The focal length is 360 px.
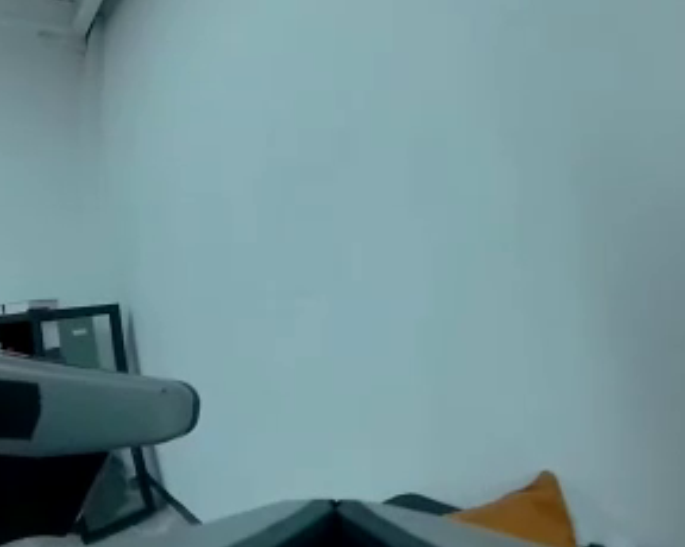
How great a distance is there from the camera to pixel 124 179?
139.9 cm

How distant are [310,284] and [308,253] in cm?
6.1

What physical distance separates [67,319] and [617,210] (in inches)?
65.67

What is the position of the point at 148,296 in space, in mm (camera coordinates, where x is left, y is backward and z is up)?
(737, -1266, -73)

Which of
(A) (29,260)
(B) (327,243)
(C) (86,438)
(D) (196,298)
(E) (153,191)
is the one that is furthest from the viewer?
(A) (29,260)

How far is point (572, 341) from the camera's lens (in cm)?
41.1

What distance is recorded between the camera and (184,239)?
1047 mm

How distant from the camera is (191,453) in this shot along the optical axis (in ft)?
3.744

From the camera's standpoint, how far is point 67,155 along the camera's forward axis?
165.0 centimetres

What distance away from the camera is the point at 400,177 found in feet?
1.879

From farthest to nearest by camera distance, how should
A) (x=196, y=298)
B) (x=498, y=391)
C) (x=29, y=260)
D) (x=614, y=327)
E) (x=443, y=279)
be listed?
(x=29, y=260), (x=196, y=298), (x=443, y=279), (x=498, y=391), (x=614, y=327)

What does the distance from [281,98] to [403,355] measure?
0.590 m

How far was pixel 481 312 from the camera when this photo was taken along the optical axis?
0.491 metres

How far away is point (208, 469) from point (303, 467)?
0.541 meters

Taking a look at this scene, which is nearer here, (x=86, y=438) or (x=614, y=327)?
(x=86, y=438)

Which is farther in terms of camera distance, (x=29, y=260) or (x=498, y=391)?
(x=29, y=260)

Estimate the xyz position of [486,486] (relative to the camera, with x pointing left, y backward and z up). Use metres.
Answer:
(-0.226, -0.474, -0.324)

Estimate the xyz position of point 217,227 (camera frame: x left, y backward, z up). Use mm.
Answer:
(326, -917, 126)

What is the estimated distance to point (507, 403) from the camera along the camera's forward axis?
1.519 ft

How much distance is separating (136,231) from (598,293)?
1.476m

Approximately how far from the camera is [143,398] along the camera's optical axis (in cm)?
12.0

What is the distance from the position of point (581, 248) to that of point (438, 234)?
0.661 feet
